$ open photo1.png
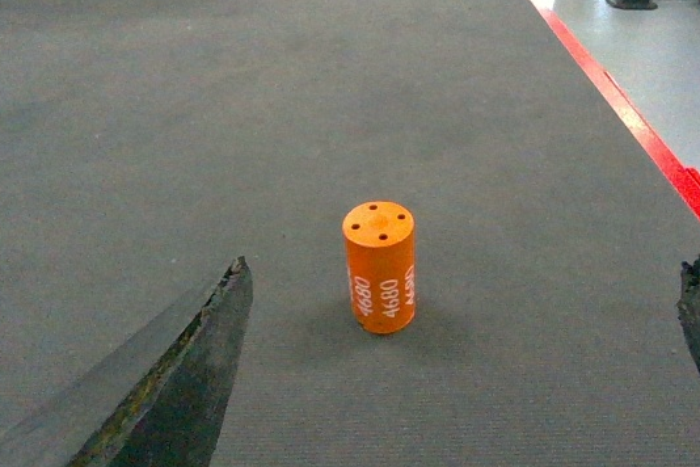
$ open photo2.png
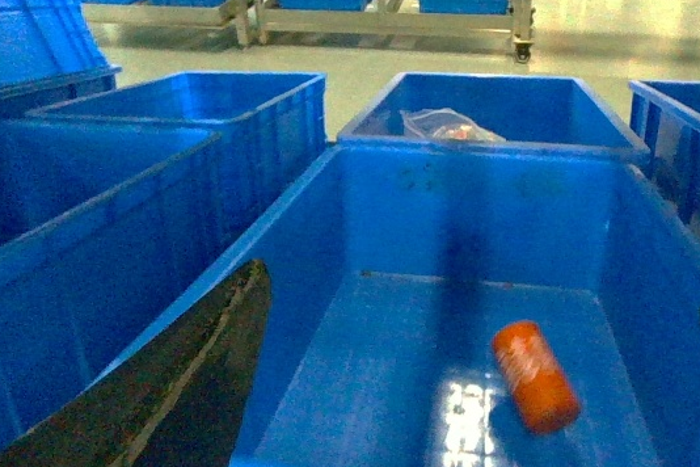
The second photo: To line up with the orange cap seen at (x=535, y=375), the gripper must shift right.
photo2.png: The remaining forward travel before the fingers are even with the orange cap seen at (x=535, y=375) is 8 in.
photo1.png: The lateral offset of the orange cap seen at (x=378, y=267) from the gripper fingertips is 1 in to the left.
